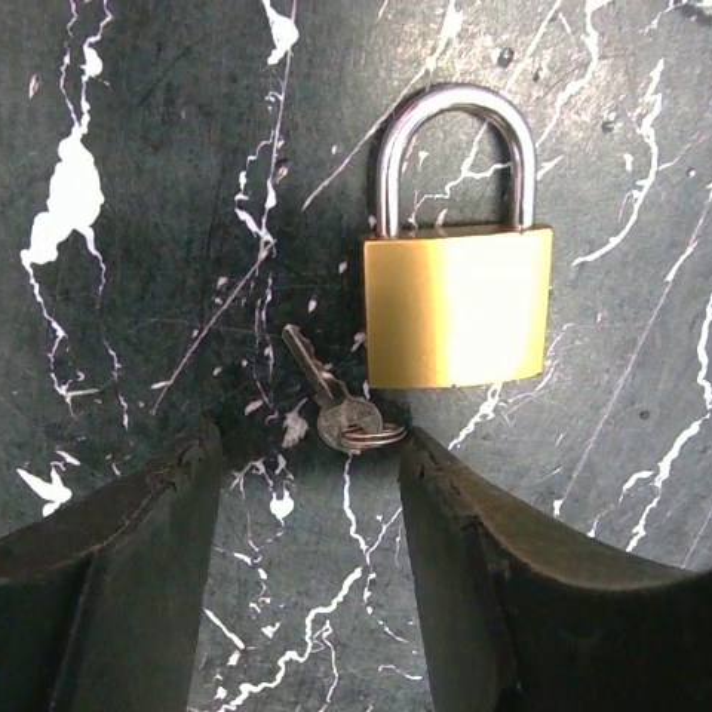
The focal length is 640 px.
**Question:** How far apart, point to point, are the small metal key near (353, 429) and the steel shackle near (475, 100)? A rough figure will do. Reply in plain English.
**Answer:** From the small metal key near (353, 429) to the steel shackle near (475, 100) it is 7 cm.

**Question:** What depth does the camera see the brass padlock at? A rough figure will do. Reply in plain English.
**Answer:** The distance from the camera to the brass padlock is 12 cm.

**Question:** I'm about to grab the brass padlock. How wide is it? A rough figure will do. Reply in plain English.
**Answer:** The true width of the brass padlock is 4 cm.

**Question:** Depth check: which is nearer the camera, the small metal key or the steel shackle? Reply in plain English.
**Answer:** Of the small metal key and the steel shackle, the camera is closer to the steel shackle.

**Question:** Tell me the actual length of the brass padlock. A rough figure will do. Reply in plain English.
**Answer:** The length of the brass padlock is about 6 cm.

